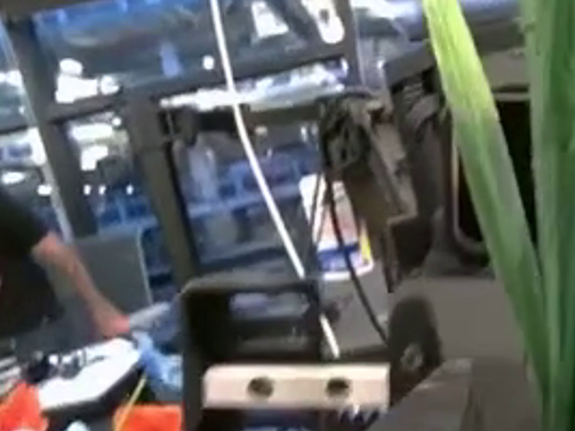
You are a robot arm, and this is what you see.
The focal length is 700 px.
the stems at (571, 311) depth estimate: 9 cm.
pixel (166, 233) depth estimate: 110 cm.
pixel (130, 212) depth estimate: 350 cm.
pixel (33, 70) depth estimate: 350 cm.
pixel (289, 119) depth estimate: 112 cm.
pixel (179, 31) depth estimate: 336 cm.
